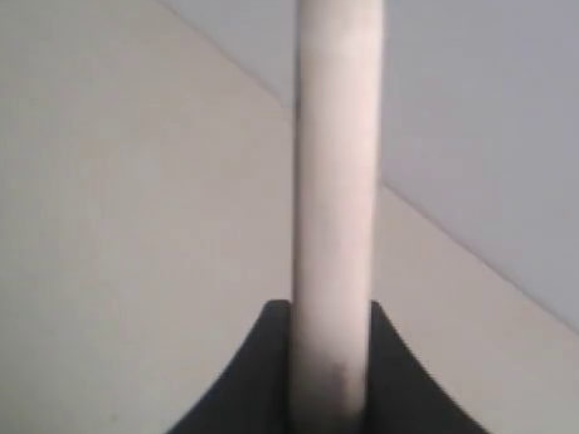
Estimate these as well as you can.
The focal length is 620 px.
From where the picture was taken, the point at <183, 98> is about four hundred fifty-nine millimetres away.
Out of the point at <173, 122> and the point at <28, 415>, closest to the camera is the point at <28, 415>.
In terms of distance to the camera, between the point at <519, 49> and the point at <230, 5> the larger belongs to the point at <230, 5>.
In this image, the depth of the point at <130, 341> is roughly three hundred thirty-seven millimetres.
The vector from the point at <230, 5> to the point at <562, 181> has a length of two hundred fifty-two millimetres.
